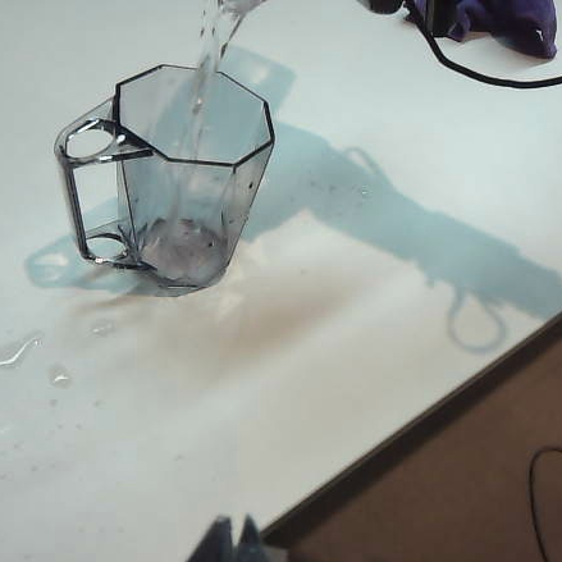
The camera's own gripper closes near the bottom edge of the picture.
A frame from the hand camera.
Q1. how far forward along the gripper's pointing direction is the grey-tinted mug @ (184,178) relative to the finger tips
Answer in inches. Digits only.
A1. 8.5

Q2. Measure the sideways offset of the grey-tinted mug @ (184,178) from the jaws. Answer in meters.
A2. left: 0.045

